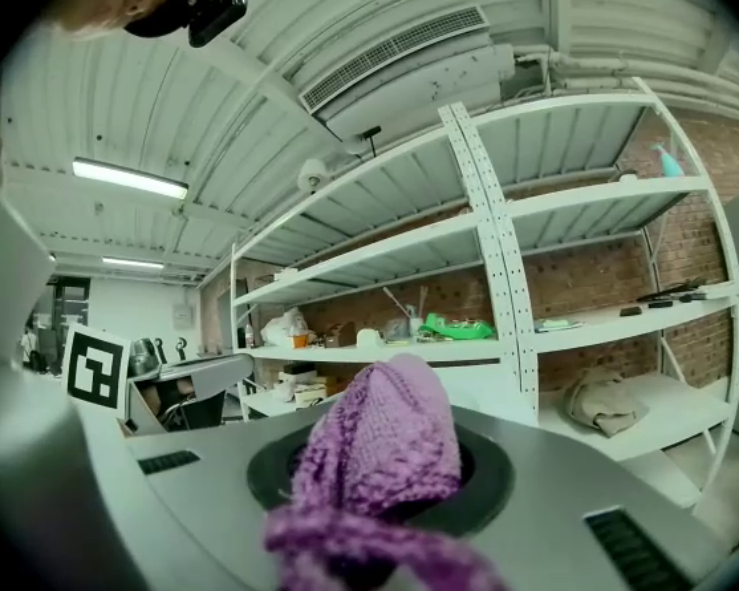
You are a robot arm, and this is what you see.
d(the surface at 398,231, the surface at 357,124) (feet) = 2.9
nearer item, the surface at 398,231 vs the surface at 524,178 = surface at 524,178
closer to camera (the surface at 357,124 vs the surface at 256,197) = surface at 357,124
